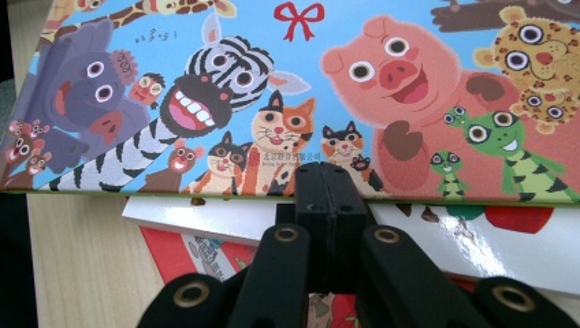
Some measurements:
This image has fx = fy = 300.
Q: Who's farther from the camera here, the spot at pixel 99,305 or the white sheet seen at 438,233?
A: spot at pixel 99,305
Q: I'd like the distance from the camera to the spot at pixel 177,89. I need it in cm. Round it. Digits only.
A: 12
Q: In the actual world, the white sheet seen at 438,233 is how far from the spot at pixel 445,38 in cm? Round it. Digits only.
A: 7
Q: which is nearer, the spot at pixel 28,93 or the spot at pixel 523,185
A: spot at pixel 523,185
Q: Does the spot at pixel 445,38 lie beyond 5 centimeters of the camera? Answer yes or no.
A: Yes
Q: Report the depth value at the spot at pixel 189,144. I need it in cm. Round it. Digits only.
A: 11
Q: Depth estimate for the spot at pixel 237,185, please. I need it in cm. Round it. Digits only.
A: 10
